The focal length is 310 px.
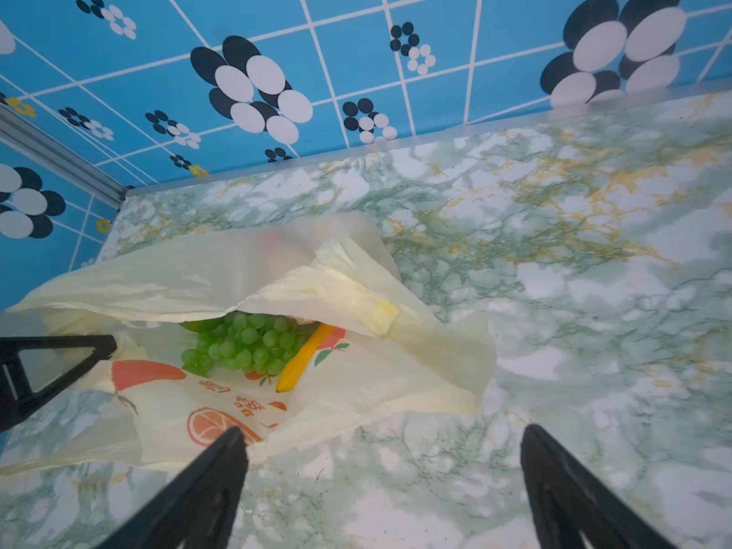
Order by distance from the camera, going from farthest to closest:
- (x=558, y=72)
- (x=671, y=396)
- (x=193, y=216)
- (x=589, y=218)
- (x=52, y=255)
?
(x=52, y=255) > (x=193, y=216) > (x=558, y=72) > (x=589, y=218) > (x=671, y=396)

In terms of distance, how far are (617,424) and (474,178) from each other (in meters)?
0.30

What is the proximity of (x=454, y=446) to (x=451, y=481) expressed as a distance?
0.090 ft

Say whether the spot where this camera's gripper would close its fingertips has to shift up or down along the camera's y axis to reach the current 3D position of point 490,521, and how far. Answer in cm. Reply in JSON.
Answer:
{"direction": "down", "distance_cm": 15.3}

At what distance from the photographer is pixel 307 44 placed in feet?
1.35

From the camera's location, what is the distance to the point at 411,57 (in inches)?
16.16

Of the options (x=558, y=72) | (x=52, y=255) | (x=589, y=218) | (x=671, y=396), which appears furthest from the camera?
(x=52, y=255)

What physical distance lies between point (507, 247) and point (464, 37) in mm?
256

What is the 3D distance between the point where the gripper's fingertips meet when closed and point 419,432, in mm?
246

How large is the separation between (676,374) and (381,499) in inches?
11.43

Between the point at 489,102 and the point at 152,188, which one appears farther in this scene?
the point at 152,188

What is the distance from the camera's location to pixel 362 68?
432 mm

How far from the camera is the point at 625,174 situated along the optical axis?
35.0cm

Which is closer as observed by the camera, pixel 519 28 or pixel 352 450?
pixel 352 450

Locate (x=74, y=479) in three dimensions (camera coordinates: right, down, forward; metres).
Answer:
(-0.388, 0.254, 0.425)

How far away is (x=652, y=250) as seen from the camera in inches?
12.22

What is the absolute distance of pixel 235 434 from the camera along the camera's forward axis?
3.52 inches

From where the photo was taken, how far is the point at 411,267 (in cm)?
38.9

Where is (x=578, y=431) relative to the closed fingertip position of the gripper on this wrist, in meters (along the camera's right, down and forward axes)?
(0.188, 0.083, 0.177)

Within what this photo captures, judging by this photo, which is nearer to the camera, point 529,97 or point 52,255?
point 529,97

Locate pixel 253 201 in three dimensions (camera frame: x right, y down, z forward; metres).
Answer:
(-0.194, -0.120, 0.536)

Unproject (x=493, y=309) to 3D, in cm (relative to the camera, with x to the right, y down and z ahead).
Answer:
(14.2, 3.6, 33.7)

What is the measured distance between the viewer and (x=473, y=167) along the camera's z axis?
0.42 meters

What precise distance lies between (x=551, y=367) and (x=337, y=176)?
1.255 ft

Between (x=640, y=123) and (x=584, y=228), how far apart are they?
16.1 cm

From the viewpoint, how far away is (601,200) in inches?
13.64

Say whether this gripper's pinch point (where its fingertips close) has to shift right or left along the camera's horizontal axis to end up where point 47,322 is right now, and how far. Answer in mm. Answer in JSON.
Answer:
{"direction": "left", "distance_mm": 265}
